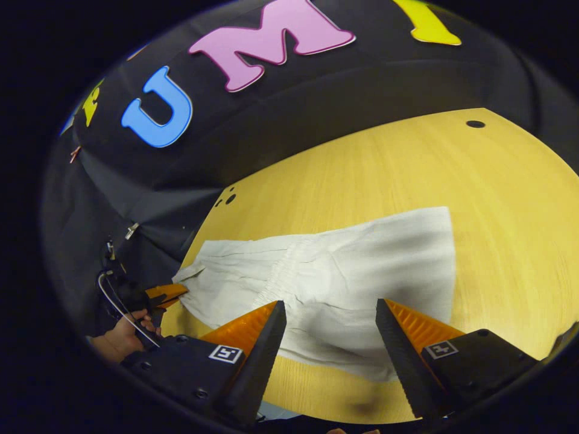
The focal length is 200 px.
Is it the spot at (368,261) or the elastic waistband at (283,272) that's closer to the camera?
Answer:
the spot at (368,261)
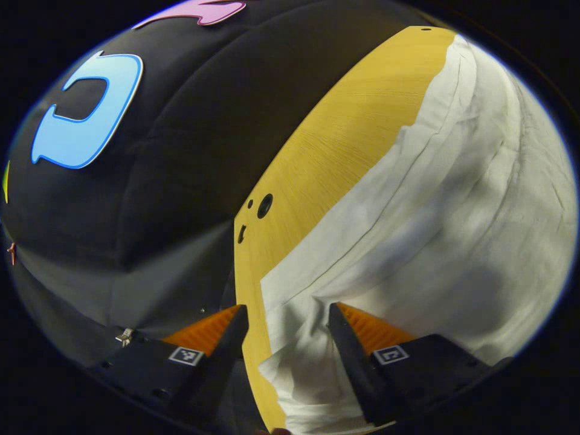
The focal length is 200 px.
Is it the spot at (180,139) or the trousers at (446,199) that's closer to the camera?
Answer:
the trousers at (446,199)
